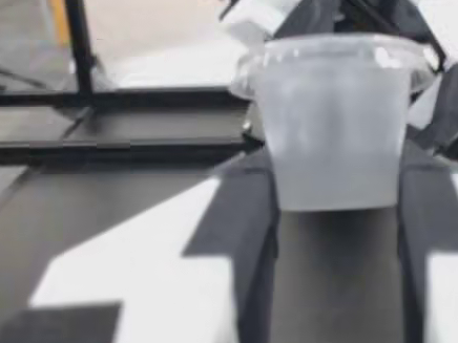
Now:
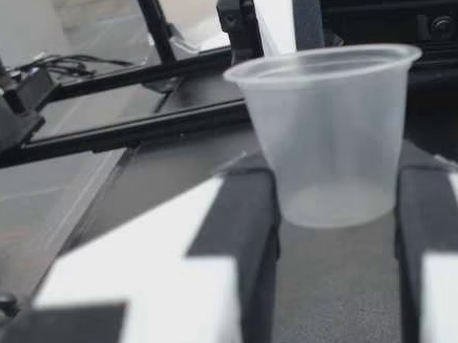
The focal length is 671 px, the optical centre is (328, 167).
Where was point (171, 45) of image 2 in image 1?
[91, 76]
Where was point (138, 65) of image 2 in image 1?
[52, 89]
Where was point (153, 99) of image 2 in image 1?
[61, 125]
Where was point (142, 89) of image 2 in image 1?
[51, 114]
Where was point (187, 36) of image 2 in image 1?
[109, 70]
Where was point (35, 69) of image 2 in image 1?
out of view
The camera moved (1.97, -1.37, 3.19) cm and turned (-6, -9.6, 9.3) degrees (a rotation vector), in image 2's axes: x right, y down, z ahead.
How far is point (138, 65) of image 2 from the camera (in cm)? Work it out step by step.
Same point in image 1: (52, 89)
Lens distortion: small
With the camera's turn undone = (52, 89) rotated by (6, 9.6, -9.3) degrees = (159, 58)
Shift in x = 159 - 138 = 21 px
Pixels from centre = 159 - 328 = -169 px
Depth = (focal length * move right - pixels from centre * move ahead) / shift = (671 * 1.97 - (-169) * 3.19) / 21 = (1321.87 - (-539.11)) / 21 = 1860.98 / 21 = 88.6 cm
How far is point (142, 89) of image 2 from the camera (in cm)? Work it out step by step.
Same point in image 1: (51, 114)
Lens distortion: small
With the camera's turn undone = (51, 114) rotated by (6, 9.6, -9.3) degrees = (163, 82)
Shift in x = 163 - 142 = 21 px
Pixels from centre = 163 - 328 = -165 px
Depth = (focal length * move right - pixels from centre * move ahead) / shift = (671 * 1.97 - (-165) * 3.19) / 21 = (1321.87 - (-526.35)) / 21 = 1848.22 / 21 = 88.0 cm
